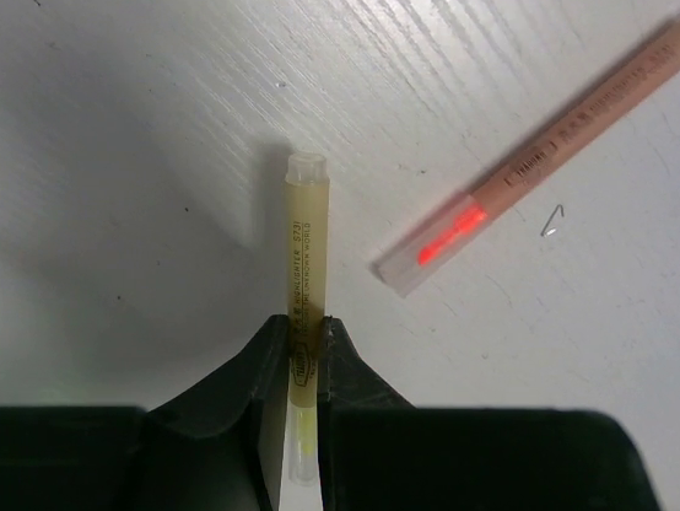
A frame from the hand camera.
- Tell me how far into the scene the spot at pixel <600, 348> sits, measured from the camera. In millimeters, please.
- Roughly 211 millimeters
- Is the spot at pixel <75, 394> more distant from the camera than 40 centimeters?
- Nope
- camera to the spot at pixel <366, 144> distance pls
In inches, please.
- Roughly 6 inches
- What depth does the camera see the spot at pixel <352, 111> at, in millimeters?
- Roughly 137 millimeters
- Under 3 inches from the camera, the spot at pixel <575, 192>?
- Nope
